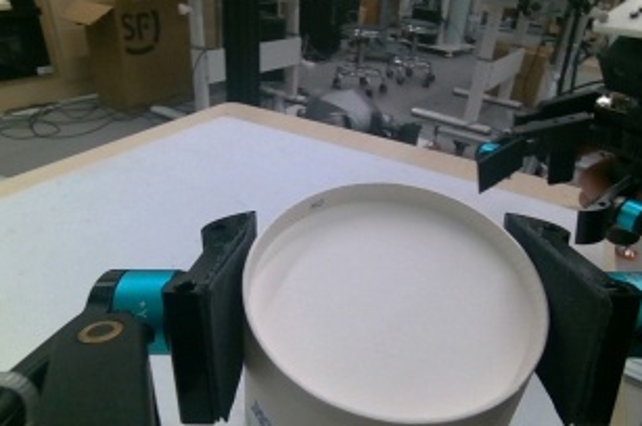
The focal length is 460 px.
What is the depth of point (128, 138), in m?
0.597
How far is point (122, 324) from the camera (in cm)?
7.1
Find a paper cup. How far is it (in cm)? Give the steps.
Location: (396, 295)
Edges: (247, 337), (544, 340)
Span in the image = sqrt((544 - 247)**2 + (340 - 337)**2) = 297 px
Real span ~ 5.2 cm
Distance from the camera = focal length * real span / span in the image = 460 * 5.2 / 297 = 8.1 cm
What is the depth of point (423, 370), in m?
0.076
